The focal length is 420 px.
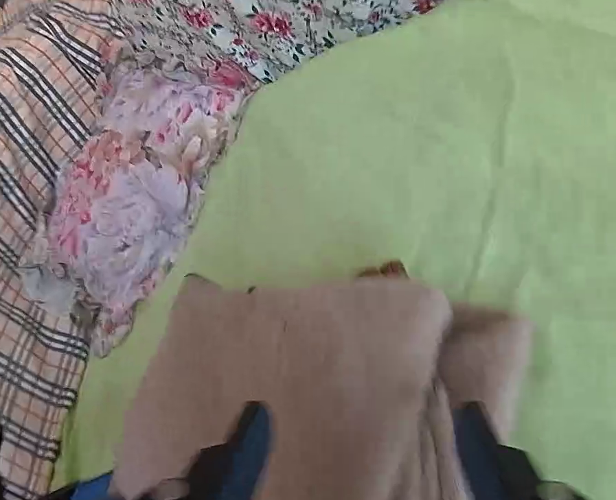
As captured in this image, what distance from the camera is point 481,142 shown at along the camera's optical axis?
0.25 meters

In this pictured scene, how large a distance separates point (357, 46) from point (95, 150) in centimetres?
39.7

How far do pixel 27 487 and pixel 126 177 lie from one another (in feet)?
1.45

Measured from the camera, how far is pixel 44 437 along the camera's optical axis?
44.9 cm

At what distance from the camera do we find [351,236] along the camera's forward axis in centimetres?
29.9

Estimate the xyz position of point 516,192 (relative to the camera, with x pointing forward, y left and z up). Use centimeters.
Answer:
(21.9, -11.8, 3.6)

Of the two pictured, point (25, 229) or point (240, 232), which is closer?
point (240, 232)

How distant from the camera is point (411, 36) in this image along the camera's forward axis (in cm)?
34.9

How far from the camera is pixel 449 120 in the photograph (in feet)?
0.92

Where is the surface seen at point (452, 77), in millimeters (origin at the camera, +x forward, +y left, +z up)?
(295, -108, 137)

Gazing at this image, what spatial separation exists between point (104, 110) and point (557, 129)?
2.031 feet

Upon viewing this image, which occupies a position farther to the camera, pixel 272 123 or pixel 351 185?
pixel 272 123

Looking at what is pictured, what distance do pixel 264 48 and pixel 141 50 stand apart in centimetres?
23.7

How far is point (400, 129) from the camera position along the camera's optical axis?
0.32 m

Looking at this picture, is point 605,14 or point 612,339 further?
point 605,14

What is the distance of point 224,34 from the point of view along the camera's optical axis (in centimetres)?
50.3

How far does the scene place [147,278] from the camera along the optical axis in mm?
539

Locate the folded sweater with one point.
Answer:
(324, 385)
